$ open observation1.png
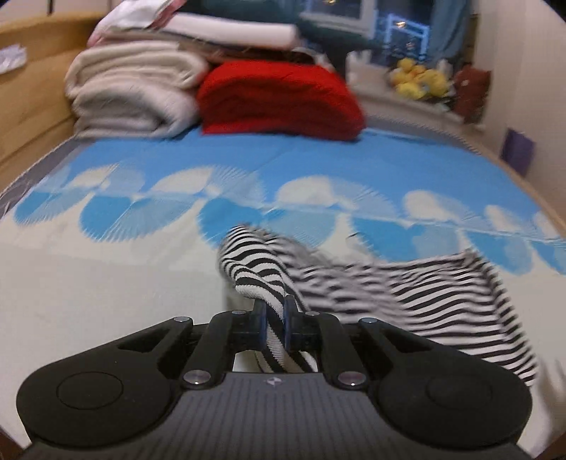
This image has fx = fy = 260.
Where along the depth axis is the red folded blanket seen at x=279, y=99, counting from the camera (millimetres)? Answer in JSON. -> {"answer_mm": 760}
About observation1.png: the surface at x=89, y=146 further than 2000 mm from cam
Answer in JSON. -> {"answer": false}
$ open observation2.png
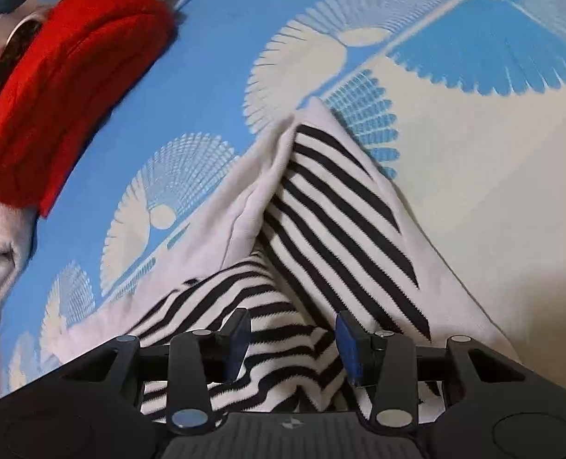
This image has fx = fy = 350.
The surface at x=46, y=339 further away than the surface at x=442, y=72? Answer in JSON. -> {"answer": true}
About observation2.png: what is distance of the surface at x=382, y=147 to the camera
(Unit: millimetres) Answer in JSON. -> {"answer_mm": 258}
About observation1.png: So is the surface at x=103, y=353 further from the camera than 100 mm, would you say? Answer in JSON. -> {"answer": false}
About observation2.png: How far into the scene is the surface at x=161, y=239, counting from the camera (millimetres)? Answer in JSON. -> {"answer_mm": 388}
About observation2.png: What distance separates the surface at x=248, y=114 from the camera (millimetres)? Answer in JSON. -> {"answer_mm": 368}
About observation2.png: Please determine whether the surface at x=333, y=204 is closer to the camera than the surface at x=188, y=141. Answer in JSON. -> {"answer": true}
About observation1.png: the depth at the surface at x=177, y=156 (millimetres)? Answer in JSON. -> {"answer_mm": 701}
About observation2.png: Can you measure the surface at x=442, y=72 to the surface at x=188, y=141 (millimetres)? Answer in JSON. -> {"answer_mm": 307}
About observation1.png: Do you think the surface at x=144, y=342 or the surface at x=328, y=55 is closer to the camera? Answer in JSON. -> {"answer": "surface at x=144, y=342"}
